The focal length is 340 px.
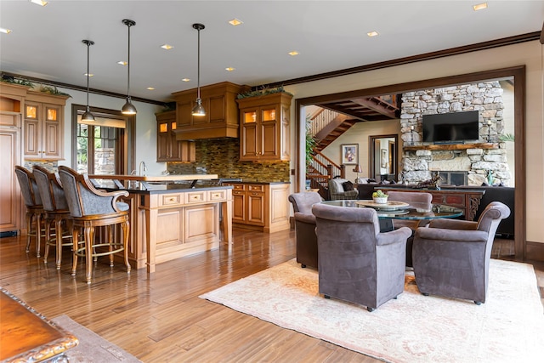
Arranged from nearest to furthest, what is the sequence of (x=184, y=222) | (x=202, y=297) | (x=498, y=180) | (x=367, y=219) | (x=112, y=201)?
(x=367, y=219) < (x=202, y=297) < (x=112, y=201) < (x=184, y=222) < (x=498, y=180)

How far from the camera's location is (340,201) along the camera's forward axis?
13.3 ft

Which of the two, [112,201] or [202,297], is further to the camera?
[112,201]

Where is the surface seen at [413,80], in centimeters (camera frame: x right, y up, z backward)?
(221, 158, -528)

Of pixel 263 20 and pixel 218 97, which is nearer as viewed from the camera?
pixel 263 20

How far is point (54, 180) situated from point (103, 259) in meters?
1.12

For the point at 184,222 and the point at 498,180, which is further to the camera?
the point at 498,180

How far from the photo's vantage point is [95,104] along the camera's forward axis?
730 centimetres

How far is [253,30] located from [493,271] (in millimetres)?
4037

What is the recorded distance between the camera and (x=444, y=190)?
586 cm

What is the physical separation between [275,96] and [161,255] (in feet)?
11.9

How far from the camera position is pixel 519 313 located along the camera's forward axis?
8.96 ft

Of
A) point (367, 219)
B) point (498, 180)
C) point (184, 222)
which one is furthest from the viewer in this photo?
point (498, 180)

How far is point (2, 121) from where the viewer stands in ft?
18.3

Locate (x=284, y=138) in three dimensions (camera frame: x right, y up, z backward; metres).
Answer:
(0.24, 0.84, -6.51)

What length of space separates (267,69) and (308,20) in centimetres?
200

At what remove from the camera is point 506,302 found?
2965mm

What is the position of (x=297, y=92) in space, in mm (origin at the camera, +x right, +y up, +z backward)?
(488, 1735, -6570)

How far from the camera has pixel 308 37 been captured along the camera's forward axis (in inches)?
176

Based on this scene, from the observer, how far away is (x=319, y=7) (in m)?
3.62

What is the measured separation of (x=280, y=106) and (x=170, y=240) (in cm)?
332

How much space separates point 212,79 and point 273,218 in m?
2.92

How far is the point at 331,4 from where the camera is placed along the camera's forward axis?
11.7 ft
